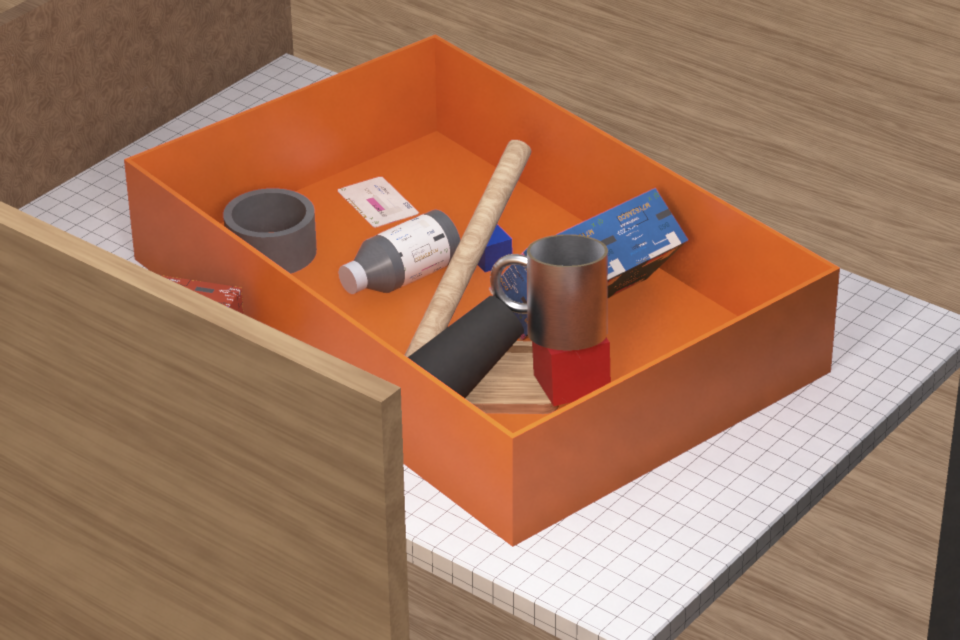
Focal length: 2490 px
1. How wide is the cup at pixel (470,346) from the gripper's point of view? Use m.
0.05 meters
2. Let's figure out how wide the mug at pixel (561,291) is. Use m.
0.11 meters
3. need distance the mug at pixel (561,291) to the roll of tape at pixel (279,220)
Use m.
0.44 meters
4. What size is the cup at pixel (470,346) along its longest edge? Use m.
0.09 meters
